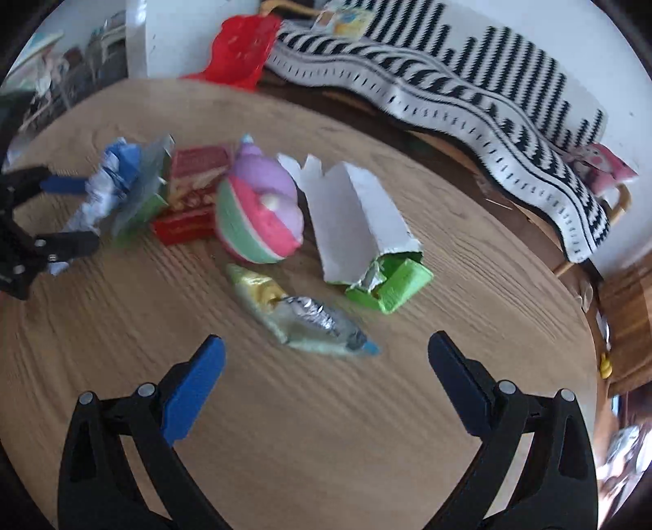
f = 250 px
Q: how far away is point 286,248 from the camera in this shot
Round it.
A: 5 inches.
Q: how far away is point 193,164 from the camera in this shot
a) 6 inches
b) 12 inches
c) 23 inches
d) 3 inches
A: a
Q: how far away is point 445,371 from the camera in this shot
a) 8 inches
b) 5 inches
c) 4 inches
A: c
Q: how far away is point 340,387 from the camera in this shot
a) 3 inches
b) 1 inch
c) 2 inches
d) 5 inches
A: d
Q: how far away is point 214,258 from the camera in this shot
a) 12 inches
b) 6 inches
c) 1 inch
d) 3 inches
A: b
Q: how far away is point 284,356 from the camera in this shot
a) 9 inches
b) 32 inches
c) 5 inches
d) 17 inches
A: c
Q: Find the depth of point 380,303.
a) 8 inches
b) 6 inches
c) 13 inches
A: b
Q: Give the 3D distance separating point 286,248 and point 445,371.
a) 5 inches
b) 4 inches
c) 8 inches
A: b
